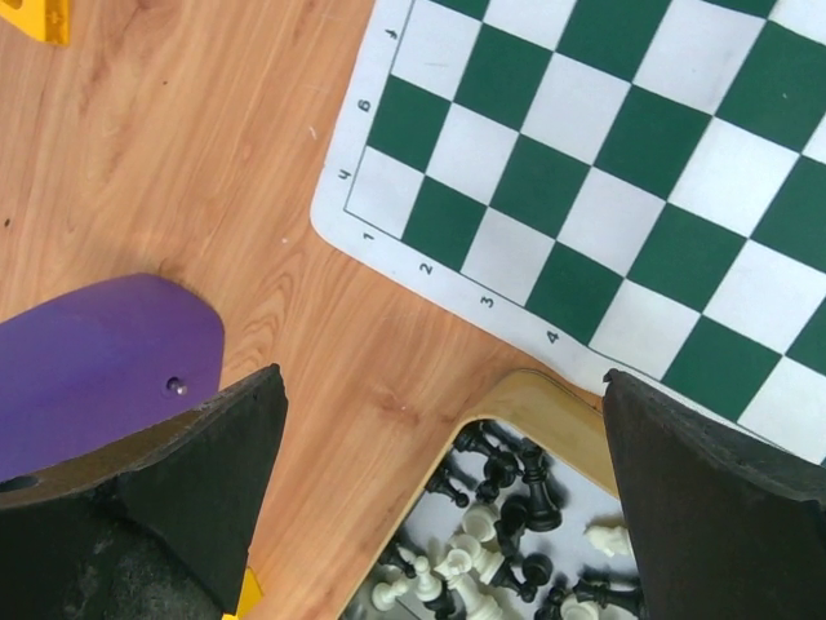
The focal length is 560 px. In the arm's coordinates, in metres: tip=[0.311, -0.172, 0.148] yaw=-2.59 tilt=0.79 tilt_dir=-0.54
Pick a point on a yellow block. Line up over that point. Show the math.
Yellow block: pixel (53, 31)
Spot straight below the gripper: (561, 299)
Error right in the picture ≈ -0.327 m
Error up in the picture ≈ 0.147 m
Picture right, in the arm's axes = (cos(yaw), sin(yaw)) = (cos(-2.59), sin(-2.59)) = (-0.852, -0.524)
Picture up, in the arm's axes = (-sin(yaw), cos(yaw)) = (0.524, -0.852)
Move = error right · picture right + error up · picture up = -0.327 · (-0.852, -0.524) + 0.147 · (0.524, -0.852) = (0.356, 0.046) m
Target = tip + move = (0.311, -0.172) + (0.356, 0.046) = (0.667, -0.126) m
Distance to move = √(0.356² + 0.046²) = 0.359 m
Lined up to begin with (within 0.02 m)? 0.359 ≥ 0.02, so no
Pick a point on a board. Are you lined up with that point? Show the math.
Board: pixel (665, 181)
Spot straight below the gripper: (561, 299)
Error right in the picture ≈ 0.042 m
Error up in the picture ≈ 0.055 m
Picture right, in the arm's axes = (cos(yaw), sin(yaw)) = (cos(-2.59), sin(-2.59)) = (-0.852, -0.524)
Picture up, in the arm's axes = (-sin(yaw), cos(yaw)) = (0.524, -0.852)
Move = error right · picture right + error up · picture up = 0.042 · (-0.852, -0.524) + 0.055 · (0.524, -0.852) = (-0.007, -0.069) m
Target = tip + move = (0.311, -0.172) + (-0.007, -0.069) = (0.304, -0.241) m
Distance to move = √((-0.007)² + (-0.069)²) = 0.069 m
Lined up (within 0.02 m)? 0.069 ≥ 0.02, so no
